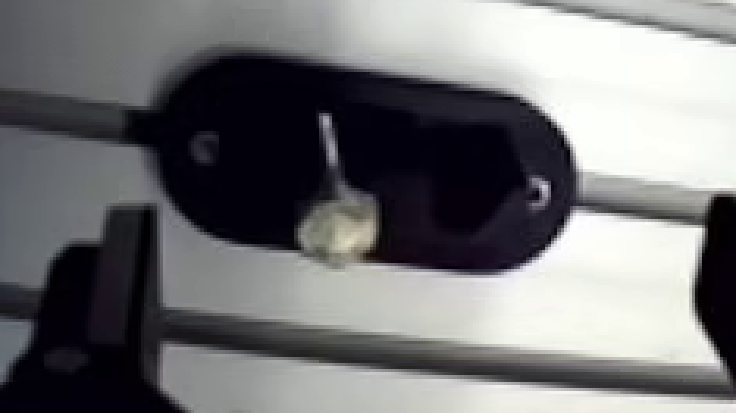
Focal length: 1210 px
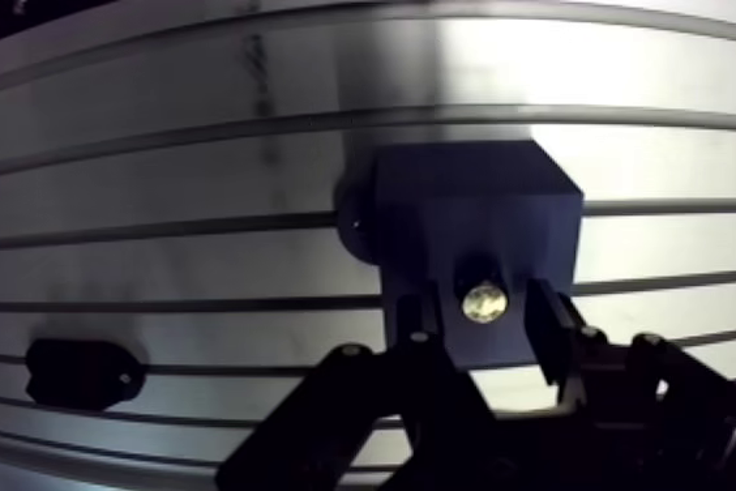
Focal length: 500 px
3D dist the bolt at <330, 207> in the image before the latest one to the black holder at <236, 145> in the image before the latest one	0.041 m
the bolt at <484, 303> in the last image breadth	0.016 m
